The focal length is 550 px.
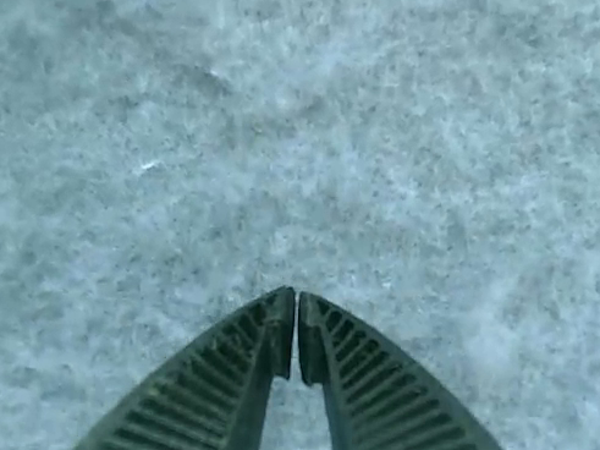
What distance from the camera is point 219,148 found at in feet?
0.465

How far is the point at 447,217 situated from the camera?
0.443ft

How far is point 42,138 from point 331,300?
85mm

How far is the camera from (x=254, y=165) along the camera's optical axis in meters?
0.140

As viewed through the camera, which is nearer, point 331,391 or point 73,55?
point 331,391

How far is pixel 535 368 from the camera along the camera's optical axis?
0.424 ft

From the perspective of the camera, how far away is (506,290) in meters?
0.132

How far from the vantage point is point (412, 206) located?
0.136 m

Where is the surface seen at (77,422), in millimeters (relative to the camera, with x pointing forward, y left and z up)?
(137, 52, -47)

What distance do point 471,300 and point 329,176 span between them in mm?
46

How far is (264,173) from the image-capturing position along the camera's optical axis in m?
0.140

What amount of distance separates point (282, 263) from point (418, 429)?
60 mm

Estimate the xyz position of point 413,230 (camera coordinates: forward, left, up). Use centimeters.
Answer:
(13.5, -2.8, -0.1)

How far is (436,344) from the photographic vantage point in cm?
13.2

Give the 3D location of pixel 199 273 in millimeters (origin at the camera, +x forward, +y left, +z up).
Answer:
(138, 25, -12)

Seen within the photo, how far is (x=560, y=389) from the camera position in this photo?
0.128 m

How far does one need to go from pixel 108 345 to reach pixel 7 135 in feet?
0.198

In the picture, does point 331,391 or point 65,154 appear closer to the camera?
point 331,391

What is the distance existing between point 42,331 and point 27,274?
0.048ft

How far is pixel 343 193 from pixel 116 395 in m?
0.073
